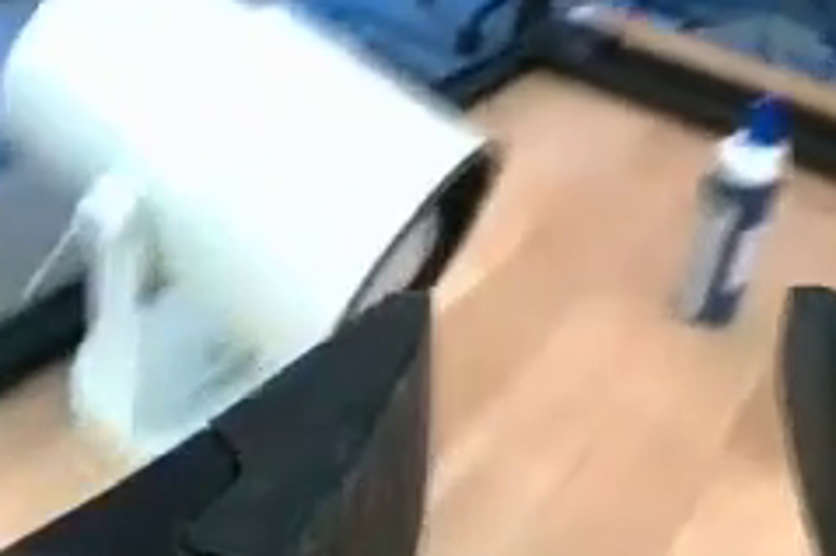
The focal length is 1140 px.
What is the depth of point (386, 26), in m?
2.604
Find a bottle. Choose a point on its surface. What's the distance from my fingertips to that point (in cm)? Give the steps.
Where the fingertips would meet: pixel (601, 344), depth ≈ 11.0 cm
Bottle: pixel (753, 152), depth ≈ 53.6 cm
Ahead = object depth − fingertip depth = 53.6 − 11.0 = 42.6 cm
Right of the fingertips ≈ 11.2 cm
Down from the fingertips ≈ -1.6 cm
Straight-line distance = √(ahead² + right² + down²) = √(42.6² + 11.2² + (-1.6)²) = 44.1 cm
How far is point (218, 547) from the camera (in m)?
0.059
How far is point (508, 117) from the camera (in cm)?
75.1
